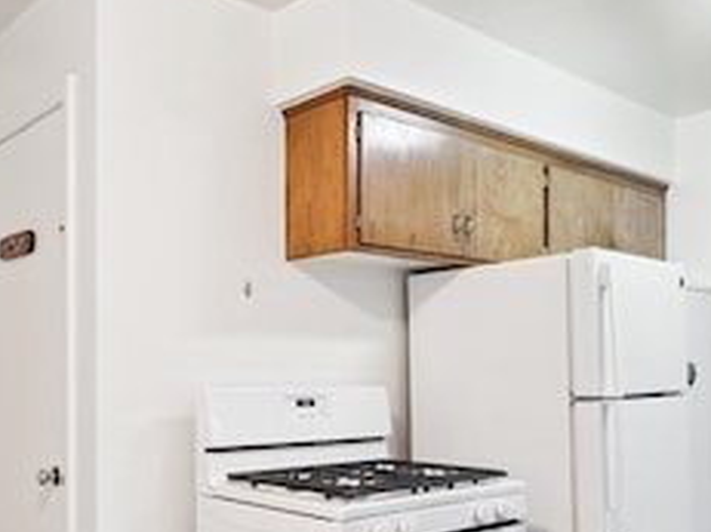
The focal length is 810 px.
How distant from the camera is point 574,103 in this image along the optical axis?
3.58 meters

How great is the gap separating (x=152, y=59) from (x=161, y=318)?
785 mm

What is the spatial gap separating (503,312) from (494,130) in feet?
2.49

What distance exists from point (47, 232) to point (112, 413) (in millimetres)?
666

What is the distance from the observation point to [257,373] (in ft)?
8.80

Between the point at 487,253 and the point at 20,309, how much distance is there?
1.70 meters

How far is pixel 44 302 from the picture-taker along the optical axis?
2.58m

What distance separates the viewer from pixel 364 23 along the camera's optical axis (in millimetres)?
2679

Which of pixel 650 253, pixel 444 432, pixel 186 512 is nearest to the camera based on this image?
pixel 186 512

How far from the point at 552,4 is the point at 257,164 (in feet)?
3.73

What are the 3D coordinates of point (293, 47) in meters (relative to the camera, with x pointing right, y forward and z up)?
(-0.21, 2.80, 0.70)

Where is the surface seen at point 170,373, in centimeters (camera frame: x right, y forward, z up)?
(-57, 246, -34)

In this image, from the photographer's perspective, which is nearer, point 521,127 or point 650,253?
point 521,127

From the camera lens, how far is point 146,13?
255 cm

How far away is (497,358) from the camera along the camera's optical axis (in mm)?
2849

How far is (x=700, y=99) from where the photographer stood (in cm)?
395

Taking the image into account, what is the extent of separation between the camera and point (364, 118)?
2719mm

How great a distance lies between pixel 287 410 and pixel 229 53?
1182 millimetres

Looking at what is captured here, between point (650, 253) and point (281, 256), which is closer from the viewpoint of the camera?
point (281, 256)

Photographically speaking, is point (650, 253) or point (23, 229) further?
point (650, 253)

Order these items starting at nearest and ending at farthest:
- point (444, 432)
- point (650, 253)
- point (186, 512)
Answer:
1. point (186, 512)
2. point (444, 432)
3. point (650, 253)

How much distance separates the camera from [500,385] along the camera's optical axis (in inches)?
111

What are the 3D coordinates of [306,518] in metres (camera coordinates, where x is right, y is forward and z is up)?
(-0.13, 1.97, -0.64)
